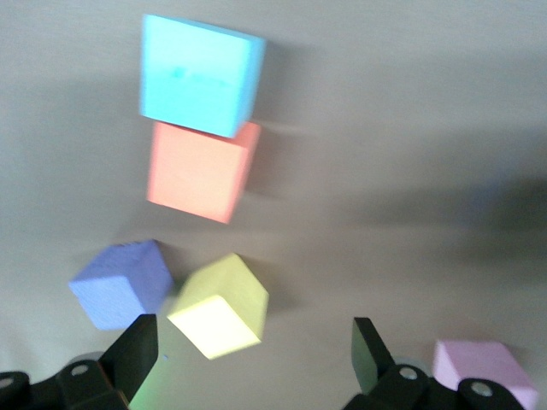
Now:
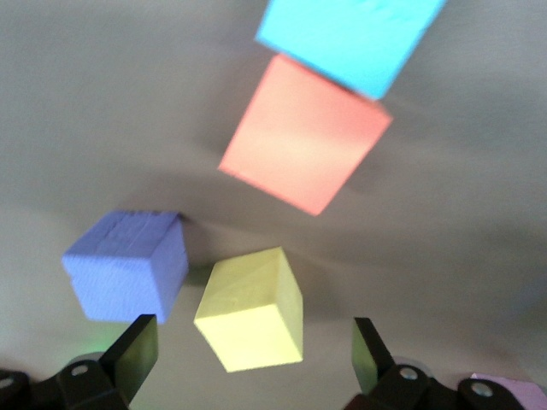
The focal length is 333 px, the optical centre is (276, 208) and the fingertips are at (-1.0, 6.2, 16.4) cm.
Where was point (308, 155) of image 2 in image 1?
[201, 182]
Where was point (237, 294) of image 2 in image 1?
[197, 293]
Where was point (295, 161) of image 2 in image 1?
[194, 188]
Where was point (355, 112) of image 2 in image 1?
[221, 148]
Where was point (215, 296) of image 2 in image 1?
[183, 298]
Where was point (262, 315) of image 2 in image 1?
[214, 306]
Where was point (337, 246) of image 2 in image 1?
[277, 244]
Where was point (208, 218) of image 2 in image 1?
[175, 240]
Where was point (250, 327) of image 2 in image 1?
[209, 317]
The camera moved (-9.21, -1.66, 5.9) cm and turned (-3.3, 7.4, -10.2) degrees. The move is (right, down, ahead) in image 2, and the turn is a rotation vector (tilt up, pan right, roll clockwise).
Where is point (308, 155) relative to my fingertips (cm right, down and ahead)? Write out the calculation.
Match in image 1: (201, 182)
Lens distortion: small
Without the rotation = (201, 182) rotated by (3.3, -7.4, 10.2) degrees = (162, 144)
Parallax in x = 162 − 308 = -146 px
Pixels from centre = 162 − 276 = -114 px
Depth = (focal length × move right − pixels from centre × move ahead) ÷ parallax = (333 × (-9.21) − (-114) × 5.9) ÷ (-146) = (-3066.93 − (-672.6)) ÷ (-146) = -2394.33 ÷ (-146) = 16.4 cm
Right of the camera = (x − centre x) × depth ÷ focal length = (308 − 276) × 16.4 ÷ 333 = 1.6 cm
Down from the camera = (y − centre y) × depth ÷ focal length = (155 − 208) × 16.4 ÷ 333 = -2.6 cm
From the fingertips = (right, down, depth) − fingertips = (1.6, -2.6, 16.4) − (-1.0, 6.2, 16.4) = (2.6, -8.8, 0.0) cm
Between the fingers? no
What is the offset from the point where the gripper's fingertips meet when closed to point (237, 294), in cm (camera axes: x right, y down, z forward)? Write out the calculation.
Match in image 1: (197, 293)
Lens distortion: small
Without the rotation = (197, 293) rotated by (3.3, -7.4, 10.2) degrees = (139, 256)
Parallax in x = 139 − 237 = -98 px
Pixels from centre = 139 − 276 = -137 px
Depth = (focal length × move right − pixels from centre × move ahead) ÷ parallax = (333 × (-9.21) − (-137) × 5.9) ÷ (-98) = (-3066.93 − (-808.3)) ÷ (-98) = -2258.63 ÷ (-98) = 23.0 cm
Right of the camera = (x − centre x) × depth ÷ focal length = (237 − 276) × 23.0 ÷ 333 = -2.7 cm
Down from the camera = (y − centre y) × depth ÷ focal length = (294 − 208) × 23.0 ÷ 333 = 5.9 cm
From the fingertips = (right, down, depth) − fingertips = (-2.7, 5.9, 23.0) − (-1.0, 6.2, 16.4) = (-1.7, -0.3, 6.6) cm
Between the fingers? no
